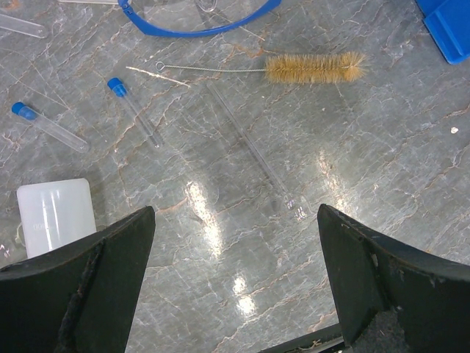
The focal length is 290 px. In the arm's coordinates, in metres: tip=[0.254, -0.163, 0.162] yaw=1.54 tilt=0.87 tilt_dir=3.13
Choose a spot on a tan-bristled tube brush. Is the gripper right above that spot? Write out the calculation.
Tan-bristled tube brush: at (335, 68)
Spot straight below the gripper: (241, 194)
Error right in the image ≈ 0.089 m
Error up in the image ≈ 0.121 m
Image right, in the arm's axes = (cos(yaw), sin(yaw)) = (cos(1.54), sin(1.54)) = (0.031, 1.000)
Image up, in the arm's axes = (-sin(yaw), cos(yaw)) = (-1.000, 0.031)
Move = error right × image right + error up × image up = 0.089 × (0.031, 1.000) + 0.121 × (-1.000, 0.031) = (-0.118, 0.093) m
Goal = tip + move = (0.254, -0.163) + (-0.118, 0.093) = (0.136, -0.070) m
Distance to move = √((-0.118)² + 0.093²) = 0.150 m
Lined up (within 0.02 m)? 0.150 ≥ 0.02, so no
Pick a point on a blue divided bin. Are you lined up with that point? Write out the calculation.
Blue divided bin: at (448, 16)
Spot straight below the gripper: (241, 194)
Error right in the image ≈ 0.188 m
Error up in the image ≈ 0.163 m
Image right, in the arm's axes = (cos(yaw), sin(yaw)) = (cos(1.54), sin(1.54)) = (0.031, 1.000)
Image up, in the arm's axes = (-sin(yaw), cos(yaw)) = (-1.000, 0.031)
Move = error right × image right + error up × image up = 0.188 × (0.031, 1.000) + 0.163 × (-1.000, 0.031) = (-0.157, 0.193) m
Goal = tip + move = (0.254, -0.163) + (-0.157, 0.193) = (0.097, 0.030) m
Distance to move = √((-0.157)² + 0.193²) = 0.249 m
Lined up (within 0.02 m)? 0.249 ≥ 0.02, so no
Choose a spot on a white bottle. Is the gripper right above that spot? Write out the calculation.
White bottle: at (56, 209)
Spot straight below the gripper: (241, 194)
Error right in the image ≈ -0.170 m
Error up in the image ≈ -0.011 m
Image right, in the arm's axes = (cos(yaw), sin(yaw)) = (cos(1.54), sin(1.54)) = (0.031, 1.000)
Image up, in the arm's axes = (-sin(yaw), cos(yaw)) = (-1.000, 0.031)
Move = error right × image right + error up × image up = -0.170 × (0.031, 1.000) + (-0.011) × (-1.000, 0.031) = (0.006, -0.170) m
Goal = tip + move = (0.254, -0.163) + (0.006, -0.170) = (0.260, -0.333) m
Distance to move = √(0.006² + (-0.170)²) = 0.170 m
Lined up (within 0.02 m)? 0.170 ≥ 0.02, so no
